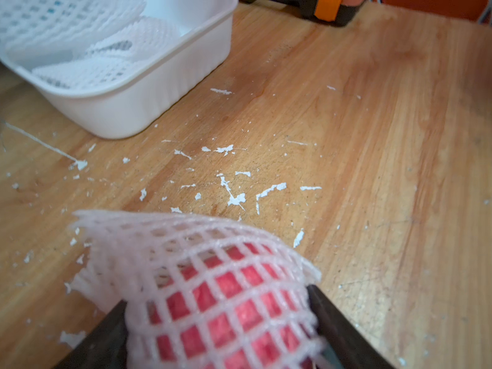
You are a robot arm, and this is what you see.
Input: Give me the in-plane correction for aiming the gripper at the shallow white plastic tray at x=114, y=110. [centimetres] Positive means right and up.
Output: (-9.9, 5.5)
